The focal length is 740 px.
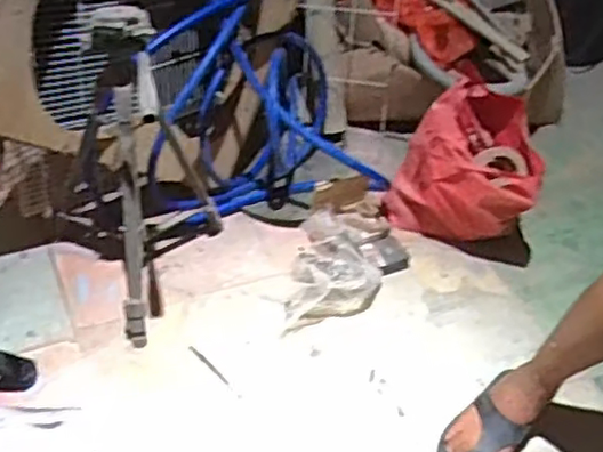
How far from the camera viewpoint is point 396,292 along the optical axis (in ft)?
4.586

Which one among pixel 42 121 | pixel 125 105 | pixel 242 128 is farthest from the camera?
pixel 242 128

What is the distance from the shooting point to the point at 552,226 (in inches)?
63.85

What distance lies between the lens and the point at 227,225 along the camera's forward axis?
4.893 feet

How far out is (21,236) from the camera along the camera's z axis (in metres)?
1.386

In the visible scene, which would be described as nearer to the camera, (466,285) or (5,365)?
(5,365)

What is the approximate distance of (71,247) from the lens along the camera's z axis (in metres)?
1.382

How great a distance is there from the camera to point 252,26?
1.421m

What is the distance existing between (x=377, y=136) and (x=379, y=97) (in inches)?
3.42

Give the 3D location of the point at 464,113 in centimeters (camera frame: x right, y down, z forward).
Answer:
(29.8, -20.7, 137.9)

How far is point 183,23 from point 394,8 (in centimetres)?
48.1

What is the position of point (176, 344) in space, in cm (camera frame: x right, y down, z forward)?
(-21.4, 20.3, 126.2)

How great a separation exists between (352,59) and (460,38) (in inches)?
10.71

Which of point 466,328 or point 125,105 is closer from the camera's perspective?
point 125,105

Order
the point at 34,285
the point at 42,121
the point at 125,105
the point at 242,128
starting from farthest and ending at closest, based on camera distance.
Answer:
1. the point at 242,128
2. the point at 34,285
3. the point at 42,121
4. the point at 125,105

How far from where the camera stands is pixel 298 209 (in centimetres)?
146.7

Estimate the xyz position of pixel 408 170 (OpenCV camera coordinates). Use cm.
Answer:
(21.4, -11.1, 150.1)

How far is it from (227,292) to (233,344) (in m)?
0.121

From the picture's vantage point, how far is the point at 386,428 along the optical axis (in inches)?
46.57

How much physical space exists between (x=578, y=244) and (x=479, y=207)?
32.9cm

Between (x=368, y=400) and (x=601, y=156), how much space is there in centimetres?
95.0

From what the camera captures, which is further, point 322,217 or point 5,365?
point 322,217

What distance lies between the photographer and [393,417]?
47.26 inches
